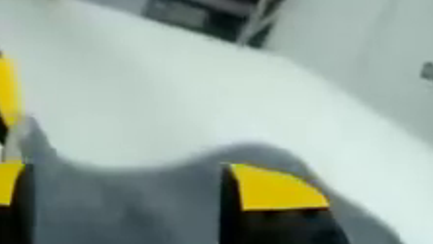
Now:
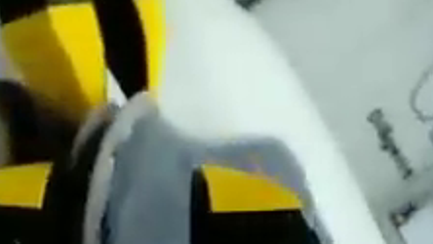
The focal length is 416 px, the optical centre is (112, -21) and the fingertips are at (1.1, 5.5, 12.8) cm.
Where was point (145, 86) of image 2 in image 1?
[8, 131]
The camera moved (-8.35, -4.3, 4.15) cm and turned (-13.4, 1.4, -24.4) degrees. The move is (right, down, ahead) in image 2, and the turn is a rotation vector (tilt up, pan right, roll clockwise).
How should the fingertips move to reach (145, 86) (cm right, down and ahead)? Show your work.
Same point in image 1: (8, 131)
Lens distortion: noticeable, but triangulation still works here
Without the rotation = (8, 131) rotated by (13.4, -1.4, 24.4) degrees = (-30, -24)
Disparity in x = -30 - 145 = -175 px
Pixels from centre = -30 - 112 = -142 px
Depth = (focal length * move right - pixels from centre * move ahead) / disparity = (416 * (-8.35) - (-142) * 4.15) / (-175) = (-3473.6 - (-589.3)) / (-175) = -2884.3 / (-175) = 16.5 cm
Right of the camera ≈ 1.3 cm
Down from the camera ≈ 4.4 cm
From the fingertips = (right, down, depth) - fingertips = (1.3, 4.4, 16.5) - (1.1, 5.5, 12.8) = (0.2, -1.1, 3.7) cm
Is that point where the fingertips would close? no
